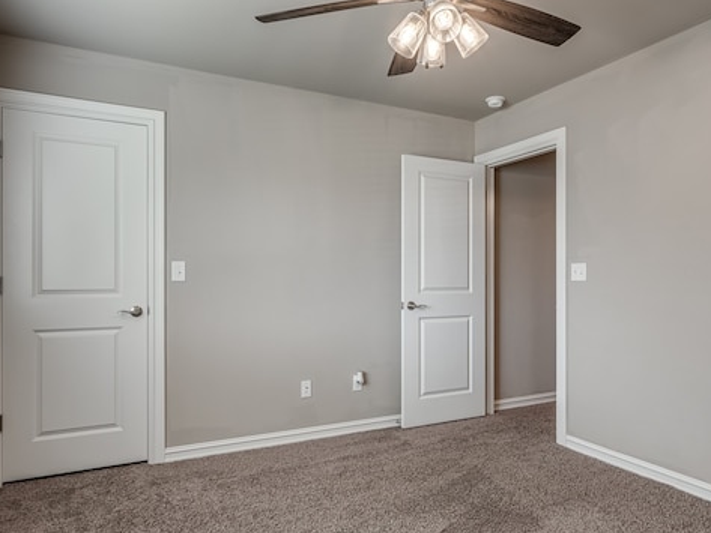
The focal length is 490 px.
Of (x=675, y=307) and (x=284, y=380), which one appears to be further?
(x=284, y=380)

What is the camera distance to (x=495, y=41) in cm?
266

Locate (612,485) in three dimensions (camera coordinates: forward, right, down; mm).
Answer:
(2592, 1367, 1170)

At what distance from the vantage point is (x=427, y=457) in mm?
2982

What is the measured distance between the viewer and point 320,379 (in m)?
3.36

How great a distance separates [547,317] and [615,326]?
1466mm

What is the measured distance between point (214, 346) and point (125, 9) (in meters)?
1.88

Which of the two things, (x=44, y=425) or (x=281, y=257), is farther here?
(x=281, y=257)

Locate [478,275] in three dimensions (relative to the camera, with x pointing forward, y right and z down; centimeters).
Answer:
(386, 97, 7)

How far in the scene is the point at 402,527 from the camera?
213 centimetres

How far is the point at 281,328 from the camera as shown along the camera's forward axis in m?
3.24

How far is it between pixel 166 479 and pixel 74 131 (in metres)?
2.01

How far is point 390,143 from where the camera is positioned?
369 centimetres

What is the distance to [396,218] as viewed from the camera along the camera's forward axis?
369cm

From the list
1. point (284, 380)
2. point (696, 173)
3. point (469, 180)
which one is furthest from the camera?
point (469, 180)

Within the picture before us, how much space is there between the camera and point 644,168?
2.79 metres

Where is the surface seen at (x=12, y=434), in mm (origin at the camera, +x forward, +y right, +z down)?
(2562, -1841, 905)

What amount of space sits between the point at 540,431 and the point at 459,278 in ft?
4.08

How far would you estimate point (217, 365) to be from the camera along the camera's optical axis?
3.04 m

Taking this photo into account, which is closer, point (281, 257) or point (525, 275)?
point (281, 257)

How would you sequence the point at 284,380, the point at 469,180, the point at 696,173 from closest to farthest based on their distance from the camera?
the point at 696,173
the point at 284,380
the point at 469,180

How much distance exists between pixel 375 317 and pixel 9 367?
2248 millimetres

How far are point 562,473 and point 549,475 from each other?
0.09 metres
